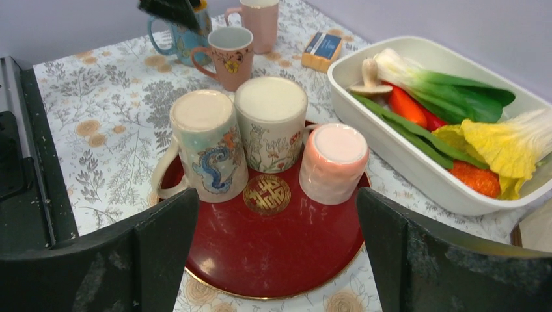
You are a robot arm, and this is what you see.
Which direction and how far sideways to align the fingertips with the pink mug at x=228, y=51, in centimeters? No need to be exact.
8 cm left

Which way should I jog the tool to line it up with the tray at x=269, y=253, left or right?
left

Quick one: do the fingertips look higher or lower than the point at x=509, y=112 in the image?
lower

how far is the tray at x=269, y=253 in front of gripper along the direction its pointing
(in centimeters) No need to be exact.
6 cm

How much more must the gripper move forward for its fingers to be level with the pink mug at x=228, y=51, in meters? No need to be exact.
0.37 m

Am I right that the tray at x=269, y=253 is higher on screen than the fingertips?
no

